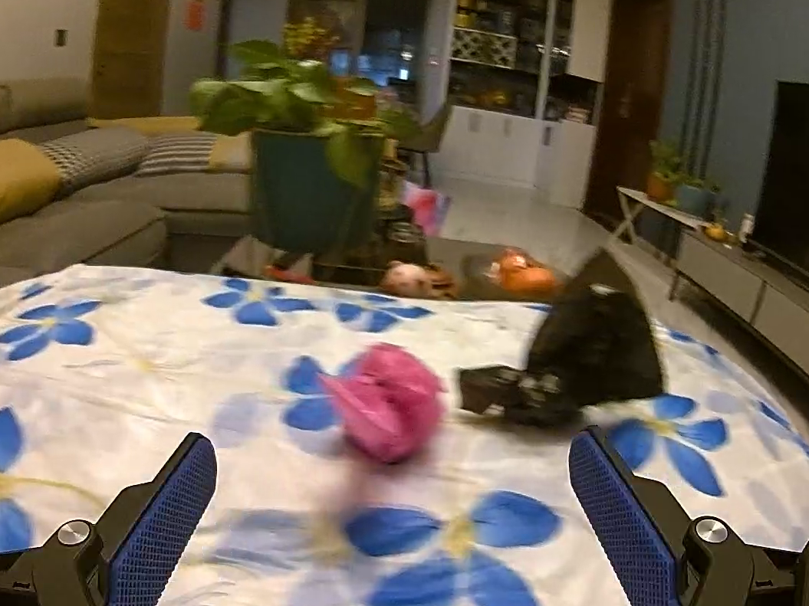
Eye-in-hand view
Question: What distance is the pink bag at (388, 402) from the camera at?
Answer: approx. 9.2 inches

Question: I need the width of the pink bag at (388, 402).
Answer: approx. 2.2 inches

